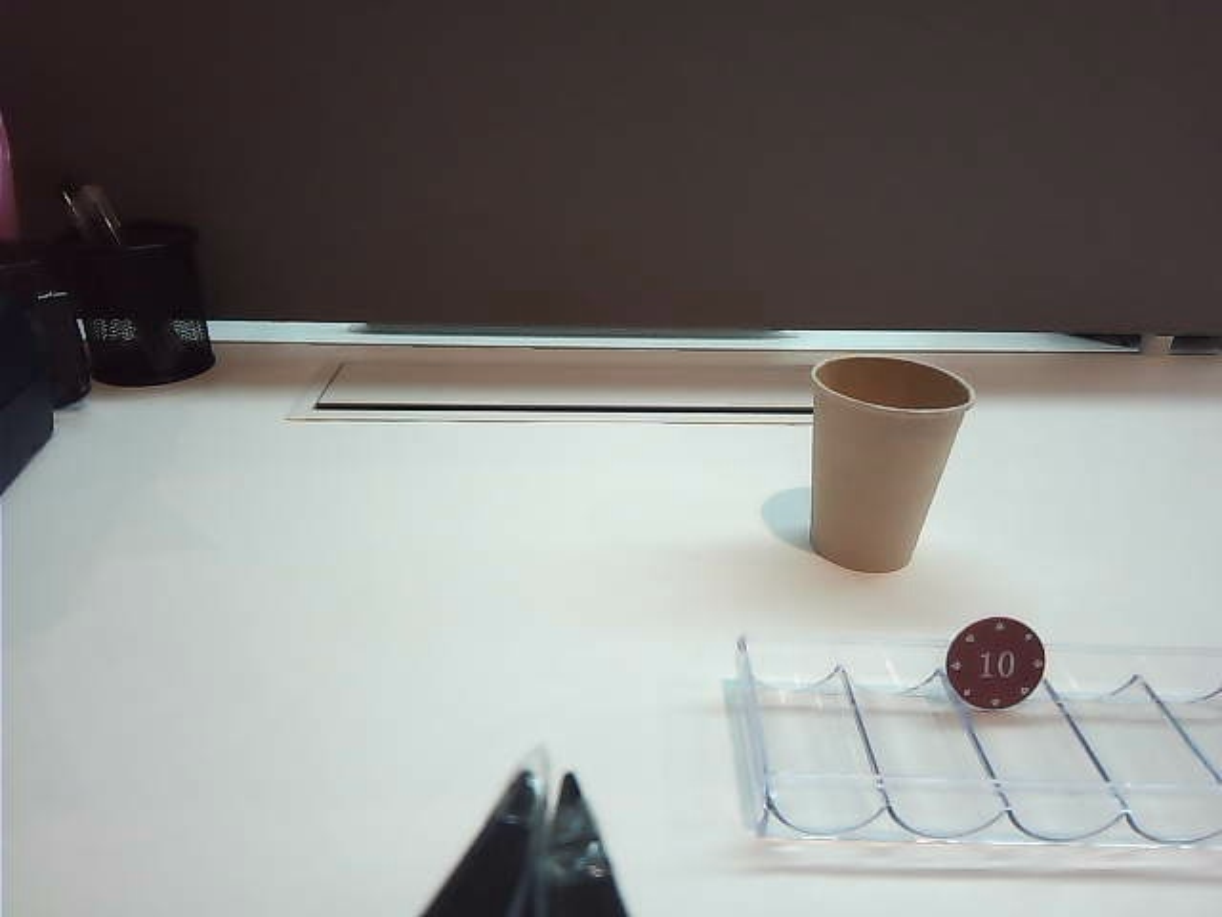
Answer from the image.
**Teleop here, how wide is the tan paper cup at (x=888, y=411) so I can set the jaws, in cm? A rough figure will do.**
6 centimeters, roughly.

